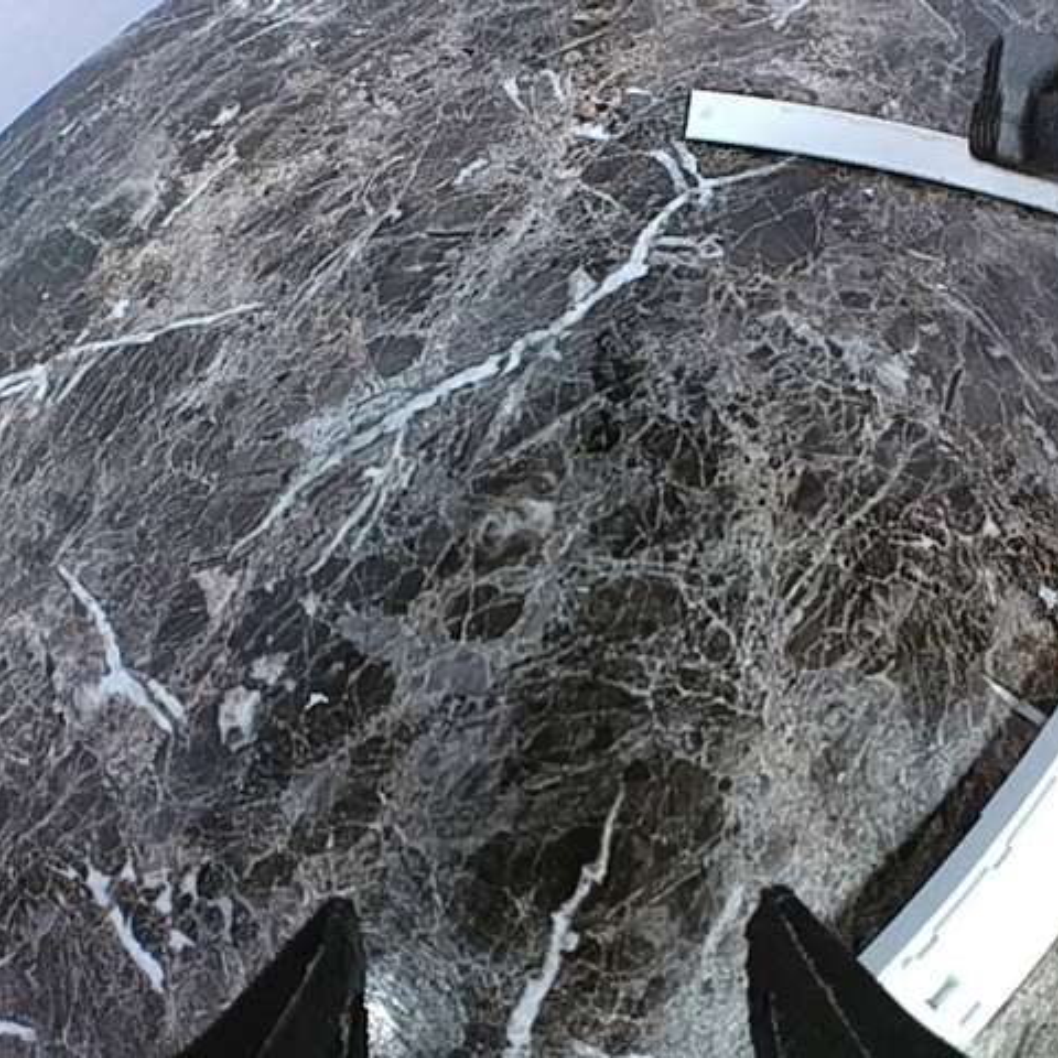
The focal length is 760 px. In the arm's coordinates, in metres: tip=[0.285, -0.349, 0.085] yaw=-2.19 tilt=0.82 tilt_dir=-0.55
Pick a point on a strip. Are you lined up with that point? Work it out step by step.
Strip: pixel (724, 120)
Spot straight below the gripper: (581, 894)
Error right in the picture: about 0.061 m
Error up in the picture: about 0.245 m
Picture right, in the arm's axes = (cos(yaw), sin(yaw)) = (cos(-2.19), sin(-2.19)) = (-0.580, -0.814)
Picture up, in the arm's axes = (-sin(yaw), cos(yaw)) = (0.814, -0.580)
Move = error right * picture right + error up * picture up = 0.061 * (-0.580, -0.814) + 0.245 * (0.814, -0.580) = (0.164, -0.192) m
New position = tip + move = (0.285, -0.349) + (0.164, -0.192) = (0.449, -0.541) m
Length of the move = sqrt(0.164^2 + (-0.192)^2) = 0.253 m
Lined up (within 0.02 m)? 0.253 >= 0.02, so no
